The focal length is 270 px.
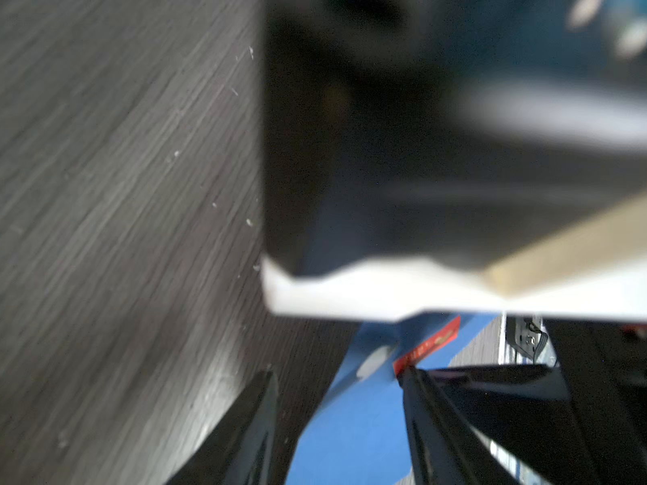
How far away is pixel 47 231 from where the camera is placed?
0.092 meters

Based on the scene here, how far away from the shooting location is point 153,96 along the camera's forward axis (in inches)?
4.45

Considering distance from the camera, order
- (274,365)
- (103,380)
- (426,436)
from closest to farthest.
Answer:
(426,436) → (103,380) → (274,365)

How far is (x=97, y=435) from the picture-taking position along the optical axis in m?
0.096

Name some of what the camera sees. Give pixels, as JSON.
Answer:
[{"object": "red sticker seal", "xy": [427, 346]}]

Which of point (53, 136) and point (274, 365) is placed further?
point (274, 365)

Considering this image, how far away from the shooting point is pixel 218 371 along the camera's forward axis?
120 mm

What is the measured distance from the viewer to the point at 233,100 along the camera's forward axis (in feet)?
0.439

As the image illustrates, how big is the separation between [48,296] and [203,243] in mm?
49

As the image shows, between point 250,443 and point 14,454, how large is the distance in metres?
0.073

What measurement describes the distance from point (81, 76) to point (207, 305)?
92 millimetres

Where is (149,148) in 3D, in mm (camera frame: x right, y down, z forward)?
(-70, -36, 111)

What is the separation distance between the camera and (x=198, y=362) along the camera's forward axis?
116mm

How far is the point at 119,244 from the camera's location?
103 millimetres

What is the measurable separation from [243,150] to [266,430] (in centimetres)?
11.1

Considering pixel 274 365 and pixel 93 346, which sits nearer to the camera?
pixel 93 346

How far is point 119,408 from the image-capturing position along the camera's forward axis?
100mm

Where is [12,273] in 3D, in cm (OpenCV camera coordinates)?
(-9.5, 0.9, 8.7)
